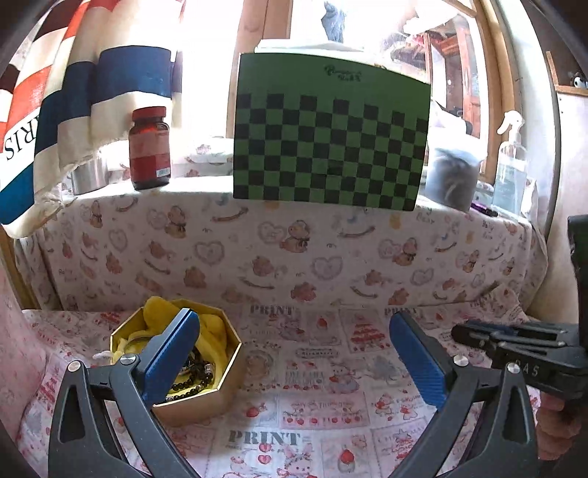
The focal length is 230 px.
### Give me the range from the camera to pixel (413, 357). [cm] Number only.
7.7

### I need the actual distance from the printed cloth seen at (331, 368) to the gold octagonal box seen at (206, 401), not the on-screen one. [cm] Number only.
12.0

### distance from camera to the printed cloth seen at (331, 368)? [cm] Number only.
19.1

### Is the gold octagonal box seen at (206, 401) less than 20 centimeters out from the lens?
yes

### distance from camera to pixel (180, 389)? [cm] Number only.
14.2

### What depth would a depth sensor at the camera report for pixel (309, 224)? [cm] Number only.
22.7

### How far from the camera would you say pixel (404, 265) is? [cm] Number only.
25.3

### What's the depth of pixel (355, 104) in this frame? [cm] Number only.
15.5

